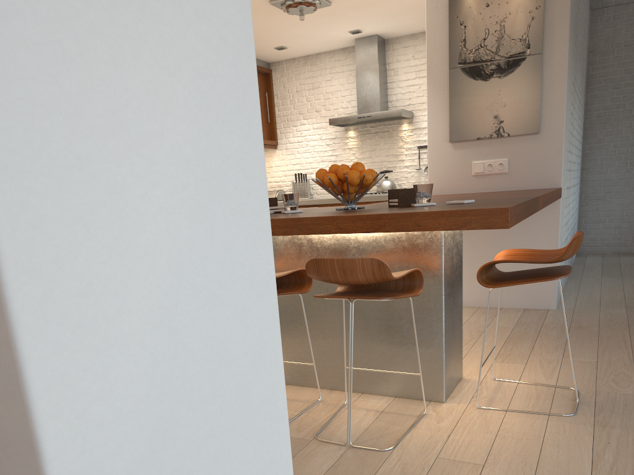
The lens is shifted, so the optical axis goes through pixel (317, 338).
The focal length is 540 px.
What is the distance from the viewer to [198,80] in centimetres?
68

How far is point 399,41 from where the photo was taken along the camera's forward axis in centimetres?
677

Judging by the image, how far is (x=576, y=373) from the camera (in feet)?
9.30

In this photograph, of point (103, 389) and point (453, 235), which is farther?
point (453, 235)

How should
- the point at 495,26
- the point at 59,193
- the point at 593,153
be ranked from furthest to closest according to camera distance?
the point at 593,153 > the point at 495,26 > the point at 59,193

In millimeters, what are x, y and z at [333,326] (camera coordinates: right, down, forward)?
(83, -60, 2740)

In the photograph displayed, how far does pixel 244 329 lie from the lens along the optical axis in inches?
31.4

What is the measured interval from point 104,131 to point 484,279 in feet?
6.69

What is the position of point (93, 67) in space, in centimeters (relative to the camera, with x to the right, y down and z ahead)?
(-22, -27, 54)

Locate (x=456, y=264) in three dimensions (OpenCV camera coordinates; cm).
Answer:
(68, -36, 261)

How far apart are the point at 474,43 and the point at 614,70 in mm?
3488

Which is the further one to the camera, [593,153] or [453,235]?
[593,153]

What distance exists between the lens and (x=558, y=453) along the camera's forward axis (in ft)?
6.67

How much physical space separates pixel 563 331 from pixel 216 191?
338 centimetres

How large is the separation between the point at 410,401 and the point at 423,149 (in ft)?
17.2

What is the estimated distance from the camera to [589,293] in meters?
4.67

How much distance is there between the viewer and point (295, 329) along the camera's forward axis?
9.35 ft

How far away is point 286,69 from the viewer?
7.54m

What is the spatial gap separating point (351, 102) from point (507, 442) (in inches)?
246

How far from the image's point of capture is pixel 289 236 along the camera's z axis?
2719mm

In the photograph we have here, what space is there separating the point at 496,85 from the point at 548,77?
35 cm

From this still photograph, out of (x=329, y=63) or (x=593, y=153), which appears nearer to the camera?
(x=593, y=153)

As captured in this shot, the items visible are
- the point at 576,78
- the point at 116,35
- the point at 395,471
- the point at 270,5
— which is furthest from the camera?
the point at 270,5
